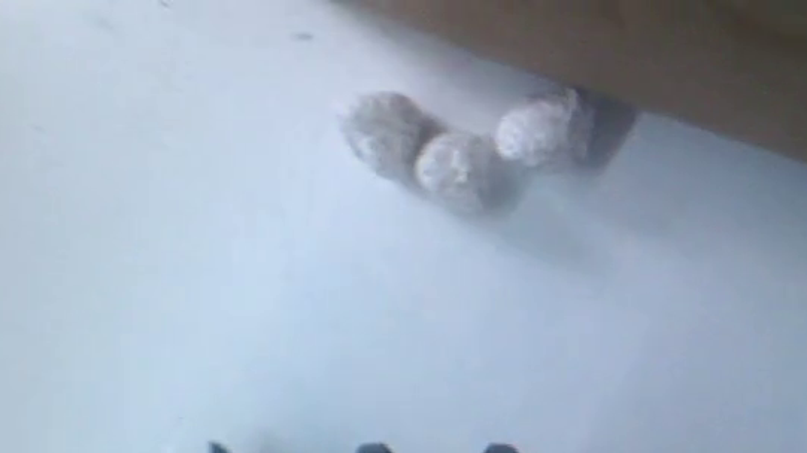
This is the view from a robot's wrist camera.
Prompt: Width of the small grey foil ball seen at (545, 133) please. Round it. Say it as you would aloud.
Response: two centimetres

